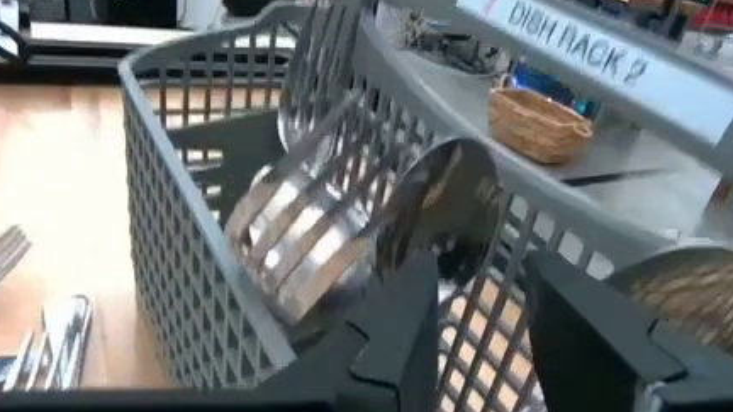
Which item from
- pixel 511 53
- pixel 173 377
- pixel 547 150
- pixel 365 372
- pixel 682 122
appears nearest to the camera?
pixel 365 372

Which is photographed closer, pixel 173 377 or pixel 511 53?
pixel 511 53

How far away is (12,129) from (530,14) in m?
0.438

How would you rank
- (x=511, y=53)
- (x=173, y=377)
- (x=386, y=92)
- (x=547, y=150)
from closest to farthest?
1. (x=511, y=53)
2. (x=386, y=92)
3. (x=173, y=377)
4. (x=547, y=150)

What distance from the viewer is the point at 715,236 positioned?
230.8cm

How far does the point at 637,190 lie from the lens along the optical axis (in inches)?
101.53

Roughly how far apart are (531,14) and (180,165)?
0.397ft

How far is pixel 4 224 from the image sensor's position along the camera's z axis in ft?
1.161

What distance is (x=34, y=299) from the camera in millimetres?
306

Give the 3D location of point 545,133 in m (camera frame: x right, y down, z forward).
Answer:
(0.879, -0.357, 2.613)

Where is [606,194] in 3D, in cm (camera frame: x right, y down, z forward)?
(113.8, -5.5, 250.1)

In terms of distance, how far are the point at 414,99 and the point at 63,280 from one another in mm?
230

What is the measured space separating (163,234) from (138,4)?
84.63 inches

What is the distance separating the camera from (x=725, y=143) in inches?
4.35

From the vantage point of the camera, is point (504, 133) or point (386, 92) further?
point (504, 133)

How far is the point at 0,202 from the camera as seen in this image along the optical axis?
372 millimetres

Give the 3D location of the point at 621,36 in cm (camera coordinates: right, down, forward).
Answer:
(6.5, -4.3, 13.2)

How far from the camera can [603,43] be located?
137mm

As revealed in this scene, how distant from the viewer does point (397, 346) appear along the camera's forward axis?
0.068 m

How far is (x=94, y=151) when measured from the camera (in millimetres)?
443

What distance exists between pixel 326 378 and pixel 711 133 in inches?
3.99

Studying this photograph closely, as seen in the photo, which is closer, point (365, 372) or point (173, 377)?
point (365, 372)

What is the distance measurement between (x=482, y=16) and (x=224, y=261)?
109mm
